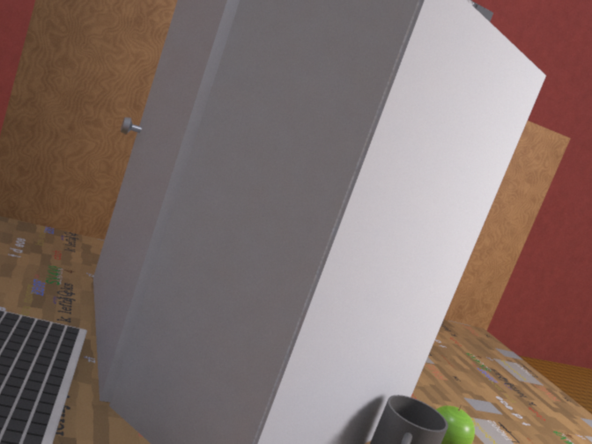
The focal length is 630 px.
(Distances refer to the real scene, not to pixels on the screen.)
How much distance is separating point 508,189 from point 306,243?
108.4 centimetres

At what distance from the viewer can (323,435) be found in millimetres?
726

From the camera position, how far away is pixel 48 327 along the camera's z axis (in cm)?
82.7

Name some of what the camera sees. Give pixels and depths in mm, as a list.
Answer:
- keyboard [1,382]: 672 mm

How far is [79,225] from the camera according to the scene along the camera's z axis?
4.108ft

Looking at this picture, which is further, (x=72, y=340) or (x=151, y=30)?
(x=151, y=30)

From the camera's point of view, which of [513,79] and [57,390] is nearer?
[57,390]

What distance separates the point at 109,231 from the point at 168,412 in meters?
0.43

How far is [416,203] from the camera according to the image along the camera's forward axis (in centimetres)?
67.2

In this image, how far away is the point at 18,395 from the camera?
2.188 ft

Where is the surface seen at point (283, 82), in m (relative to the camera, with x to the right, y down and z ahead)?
(-0.012, -0.133, 0.603)

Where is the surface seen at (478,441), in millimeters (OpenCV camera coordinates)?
(284, 341, 971)

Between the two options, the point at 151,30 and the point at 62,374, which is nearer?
the point at 62,374

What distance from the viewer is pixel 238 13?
25.17 inches

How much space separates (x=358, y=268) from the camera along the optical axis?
2.058 ft

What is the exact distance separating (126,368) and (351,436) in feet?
0.97

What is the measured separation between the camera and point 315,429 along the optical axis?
0.70m

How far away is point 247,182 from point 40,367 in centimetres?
33.3
